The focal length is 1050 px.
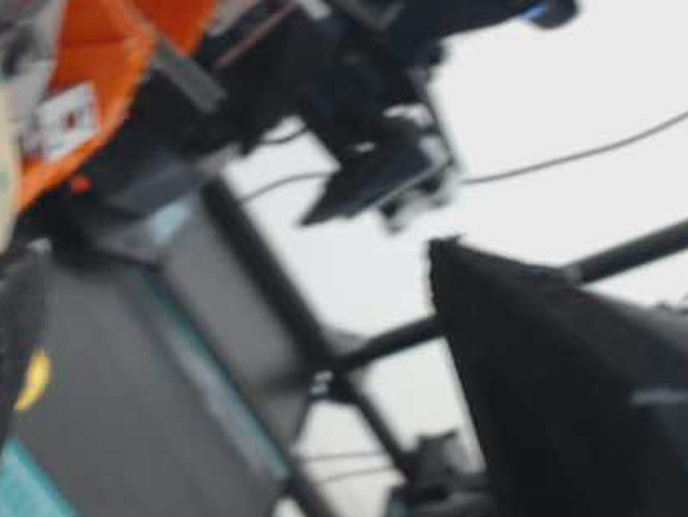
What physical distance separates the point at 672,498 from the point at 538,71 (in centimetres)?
157.0

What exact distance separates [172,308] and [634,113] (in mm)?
997

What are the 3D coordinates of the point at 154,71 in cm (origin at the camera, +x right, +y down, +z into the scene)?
(-7.4, -7.3, 40.3)

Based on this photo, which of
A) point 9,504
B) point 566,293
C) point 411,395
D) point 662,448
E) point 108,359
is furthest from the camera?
point 411,395

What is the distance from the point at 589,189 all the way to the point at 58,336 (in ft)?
3.813

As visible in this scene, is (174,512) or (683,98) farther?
(683,98)

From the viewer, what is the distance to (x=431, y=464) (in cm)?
105.6

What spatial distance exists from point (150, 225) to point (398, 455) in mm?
399

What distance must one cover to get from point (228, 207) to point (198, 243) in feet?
0.206

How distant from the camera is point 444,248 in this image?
0.158 metres

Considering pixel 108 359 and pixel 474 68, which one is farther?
pixel 474 68

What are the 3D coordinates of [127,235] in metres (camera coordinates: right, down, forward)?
(-0.165, -0.017, 0.794)

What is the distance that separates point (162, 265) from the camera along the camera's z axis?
2.702 feet

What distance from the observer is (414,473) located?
41.66 inches

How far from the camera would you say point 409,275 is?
1.998m

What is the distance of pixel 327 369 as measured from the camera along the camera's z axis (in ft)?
3.386

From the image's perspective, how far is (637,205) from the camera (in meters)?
1.704

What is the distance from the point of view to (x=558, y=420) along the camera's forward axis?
0.121 m

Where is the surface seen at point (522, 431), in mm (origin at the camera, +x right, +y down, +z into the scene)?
(23, 23, 140)

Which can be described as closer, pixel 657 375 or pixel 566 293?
pixel 657 375

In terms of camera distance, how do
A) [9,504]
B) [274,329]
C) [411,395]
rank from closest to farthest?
[9,504] → [274,329] → [411,395]

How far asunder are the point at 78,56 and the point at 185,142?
41.2 centimetres

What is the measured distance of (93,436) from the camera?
2.321ft
